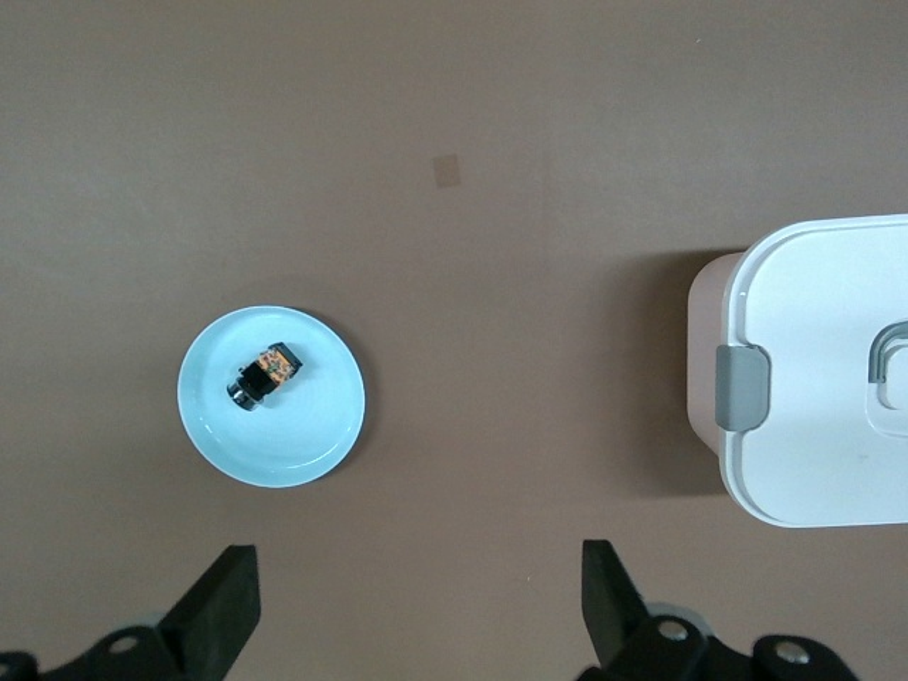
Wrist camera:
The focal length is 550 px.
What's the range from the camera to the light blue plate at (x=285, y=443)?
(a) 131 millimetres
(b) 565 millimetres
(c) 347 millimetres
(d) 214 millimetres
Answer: b
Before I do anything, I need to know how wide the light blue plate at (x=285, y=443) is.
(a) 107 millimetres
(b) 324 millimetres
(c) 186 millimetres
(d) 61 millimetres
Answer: c
